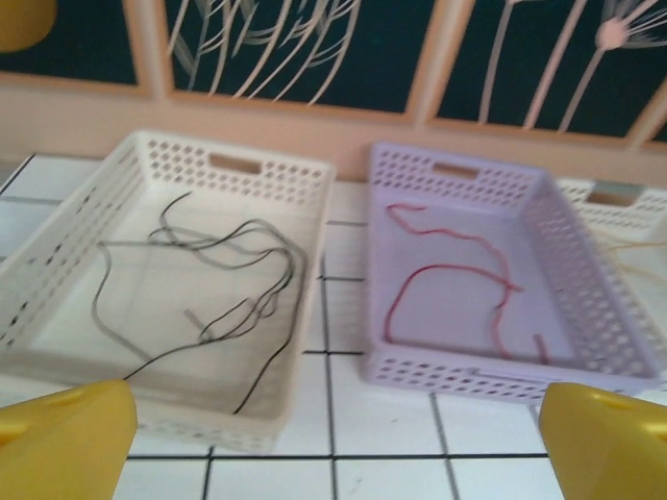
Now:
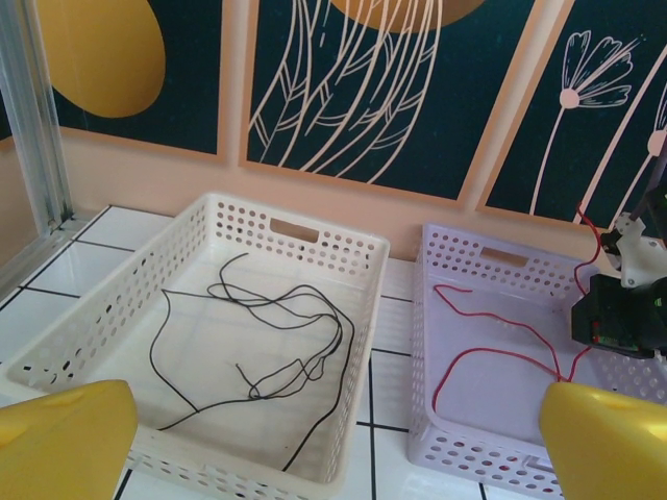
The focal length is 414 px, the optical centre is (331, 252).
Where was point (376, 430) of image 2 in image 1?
[332, 356]
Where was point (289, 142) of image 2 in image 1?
[216, 65]
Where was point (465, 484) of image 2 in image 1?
[416, 396]
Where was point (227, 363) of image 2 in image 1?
[177, 309]
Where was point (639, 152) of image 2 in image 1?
[587, 47]
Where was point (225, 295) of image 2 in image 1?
[170, 239]
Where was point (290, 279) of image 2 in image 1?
[237, 216]
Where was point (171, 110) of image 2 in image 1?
[74, 38]
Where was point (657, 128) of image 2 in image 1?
[605, 19]
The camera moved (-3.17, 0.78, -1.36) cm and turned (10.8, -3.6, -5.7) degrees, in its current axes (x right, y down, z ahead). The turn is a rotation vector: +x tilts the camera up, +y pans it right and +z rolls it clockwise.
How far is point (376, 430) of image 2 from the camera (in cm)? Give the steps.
In image 1: (332, 356)
Lens distortion: small
Without the rotation = (332, 356) rotated by (-10.8, 3.6, 5.7) degrees = (344, 445)
Shift in x = 344 - 376 = -32 px
Pixels from centre = 344 - 331 = 13 px
Depth = (focal length * move right - pixels from centre * move ahead) / shift = (414 * (-3.17) - 13 * (-1.36)) / (-32) = (-1312.38 - (-17.68)) / (-32) = -1294.7 / (-32) = 40.5 cm
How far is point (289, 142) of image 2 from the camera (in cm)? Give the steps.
In image 1: (216, 65)
Lens distortion: small
Without the rotation = (216, 65) rotated by (-10.8, 3.6, 5.7) degrees = (264, 146)
Shift in x = 264 - 289 = -25 px
Pixels from centre = 264 - 331 = -67 px
Depth = (focal length * move right - pixels from centre * move ahead) / shift = (414 * (-3.17) - (-67) * (-1.36)) / (-25) = (-1312.38 - 91.12) / (-25) = -1403.5 / (-25) = 56.1 cm
